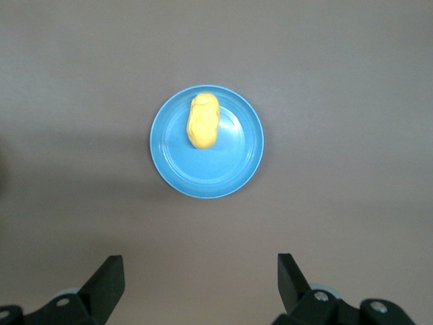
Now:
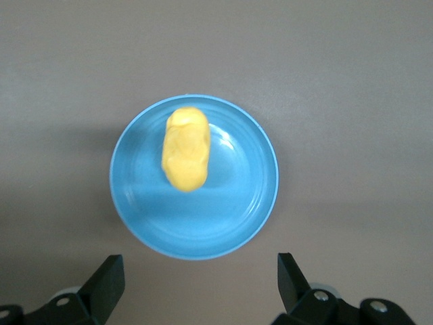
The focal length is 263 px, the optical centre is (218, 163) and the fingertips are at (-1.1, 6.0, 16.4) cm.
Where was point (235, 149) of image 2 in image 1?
[236, 126]
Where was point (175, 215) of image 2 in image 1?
[192, 167]
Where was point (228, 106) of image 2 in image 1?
[232, 94]
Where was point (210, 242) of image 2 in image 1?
[214, 188]
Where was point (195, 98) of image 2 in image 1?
[210, 87]
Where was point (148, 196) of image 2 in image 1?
[174, 152]
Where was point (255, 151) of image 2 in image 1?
[249, 126]
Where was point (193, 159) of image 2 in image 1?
[208, 126]
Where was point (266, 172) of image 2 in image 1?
[255, 141]
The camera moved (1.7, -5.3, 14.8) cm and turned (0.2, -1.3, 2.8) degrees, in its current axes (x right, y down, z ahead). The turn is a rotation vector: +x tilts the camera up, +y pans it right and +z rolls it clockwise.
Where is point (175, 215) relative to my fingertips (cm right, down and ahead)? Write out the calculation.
Match in image 1: (192, 167)
Lens distortion: small
With the camera's turn undone = (192, 167) rotated by (-0.2, 1.3, -2.8) degrees = (198, 169)
Shift in y = 169 − 215 = -46 px
Pixels from centre = 169 − 163 = 6 px
Depth = (focal length × move down − pixels from centre × move ahead) ÷ shift = (263 × (-5.3) − 6 × 14.8) ÷ (-46) = (-1393.9 − 88.8) ÷ (-46) = -1482.7 ÷ (-46) = 32.2 cm
Right of the camera = (x − centre x) × depth ÷ focal length = (175 − 218) × 32.2 ÷ 263 = -5.3 cm
Down from the camera = (y − centre y) × depth ÷ focal length = (215 − 163) × 32.2 ÷ 263 = 6.4 cm
Offset = (right, down, depth) − fingertips = (-5.3, 6.4, 32.2) − (-1.1, 6.0, 16.4) = (-4.2, 0.4, 15.8) cm
Is that point where the fingertips would close? no
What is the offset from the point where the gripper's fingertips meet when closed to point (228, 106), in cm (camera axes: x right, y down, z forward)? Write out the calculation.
Match in image 1: (232, 94)
Lens distortion: small
With the camera's turn undone = (232, 94) rotated by (-0.2, 1.3, -2.8) degrees = (235, 94)
Shift in y = 94 − 106 = -12 px
Pixels from centre = 94 − 163 = -69 px
Depth = (focal length × move down − pixels from centre × move ahead) ÷ shift = (263 × (-5.3) − (-69) × 14.8) ÷ (-12) = (-1393.9 − (-1021.2)) ÷ (-12) = -372.7 ÷ (-12) = 31.1 cm
Right of the camera = (x − centre x) × depth ÷ focal length = (228 − 218) × 31.1 ÷ 263 = 1.2 cm
Down from the camera = (y − centre y) × depth ÷ focal length = (106 − 163) × 31.1 ÷ 263 = -6.7 cm
Offset = (right, down, depth) − fingertips = (1.2, -6.7, 31.1) − (-1.1, 6.0, 16.4) = (2.3, -12.7, 14.7) cm
Is that point where the fingertips would close? no
